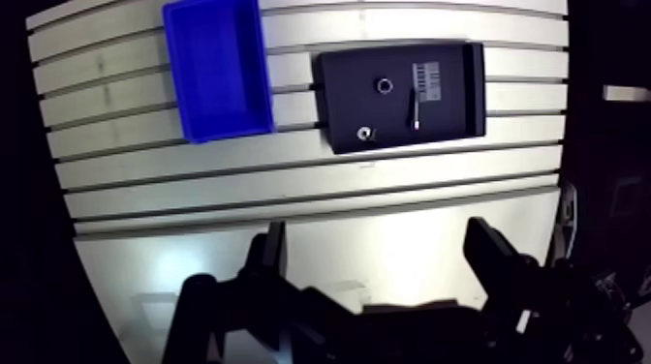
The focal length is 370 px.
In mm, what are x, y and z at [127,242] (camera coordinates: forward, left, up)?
(503, 275, -85)

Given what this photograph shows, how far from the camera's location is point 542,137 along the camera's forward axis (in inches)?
19.45

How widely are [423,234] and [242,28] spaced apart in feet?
1.247

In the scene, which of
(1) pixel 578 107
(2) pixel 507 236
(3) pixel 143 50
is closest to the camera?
(3) pixel 143 50

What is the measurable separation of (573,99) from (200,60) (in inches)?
68.49

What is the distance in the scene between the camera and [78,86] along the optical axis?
1.412ft

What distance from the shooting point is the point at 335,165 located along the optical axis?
493 millimetres

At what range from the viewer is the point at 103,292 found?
537 millimetres

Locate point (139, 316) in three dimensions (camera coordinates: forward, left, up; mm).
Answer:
(560, 295, -223)

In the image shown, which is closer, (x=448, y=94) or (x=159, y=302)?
(x=448, y=94)

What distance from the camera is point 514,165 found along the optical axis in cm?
50.9

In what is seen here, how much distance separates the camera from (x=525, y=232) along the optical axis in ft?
1.781

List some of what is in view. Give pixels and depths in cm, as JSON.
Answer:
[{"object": "tray", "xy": [349, 76], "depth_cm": 44.1}, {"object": "bin", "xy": [215, 69], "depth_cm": 43.2}, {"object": "table", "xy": [290, 194], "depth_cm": 50.4}, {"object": "bolt", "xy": [417, 105], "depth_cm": 45.2}]

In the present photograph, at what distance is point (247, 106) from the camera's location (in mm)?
452

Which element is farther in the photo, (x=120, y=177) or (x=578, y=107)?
(x=578, y=107)

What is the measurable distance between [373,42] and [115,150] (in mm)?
378

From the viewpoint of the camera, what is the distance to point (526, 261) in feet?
0.399

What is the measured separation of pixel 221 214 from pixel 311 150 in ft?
0.507
